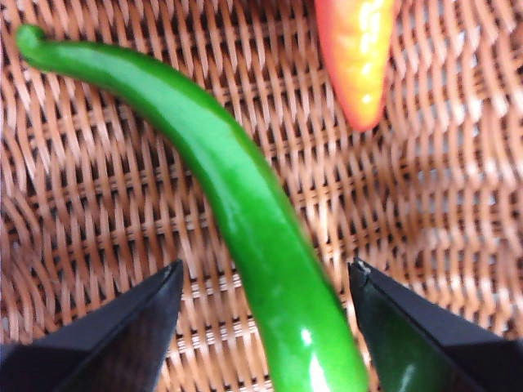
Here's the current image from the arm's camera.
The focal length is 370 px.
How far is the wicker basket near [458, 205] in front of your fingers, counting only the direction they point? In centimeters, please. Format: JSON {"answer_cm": 0.6}
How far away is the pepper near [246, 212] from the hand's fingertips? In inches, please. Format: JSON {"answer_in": 1.1}
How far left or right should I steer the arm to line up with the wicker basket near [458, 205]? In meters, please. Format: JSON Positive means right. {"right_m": 0.067}
